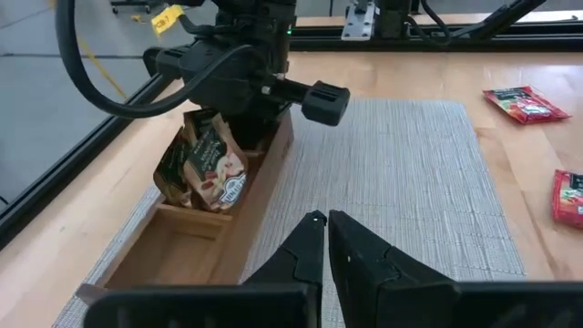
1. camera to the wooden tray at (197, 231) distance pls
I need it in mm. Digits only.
257
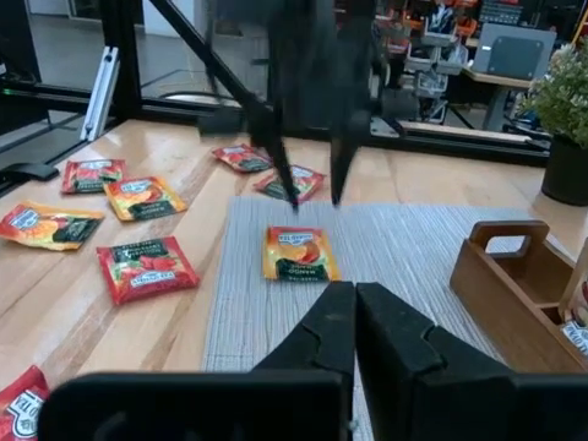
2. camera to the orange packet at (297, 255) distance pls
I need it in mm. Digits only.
358
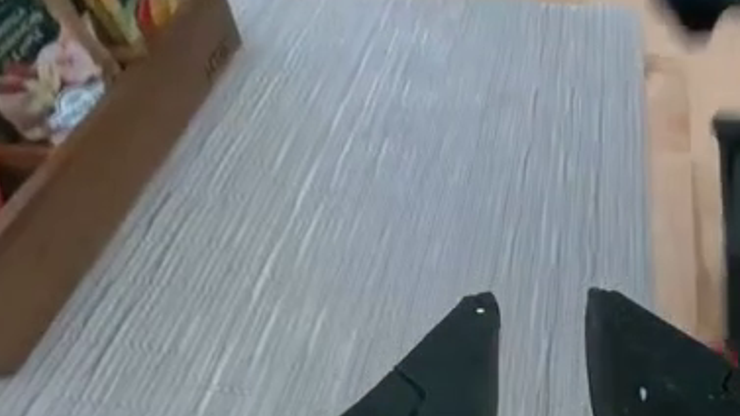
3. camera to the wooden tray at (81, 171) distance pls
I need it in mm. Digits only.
303
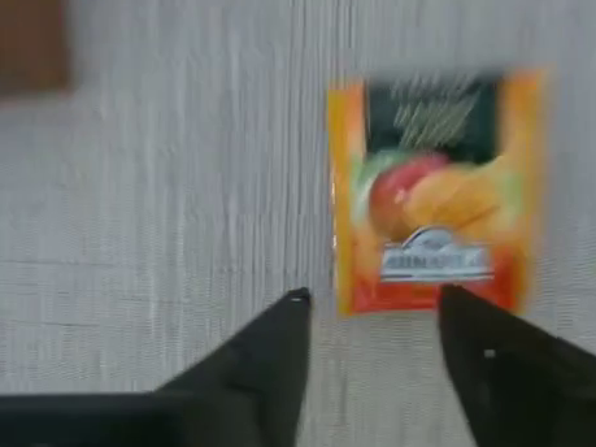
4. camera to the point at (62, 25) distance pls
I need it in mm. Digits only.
157
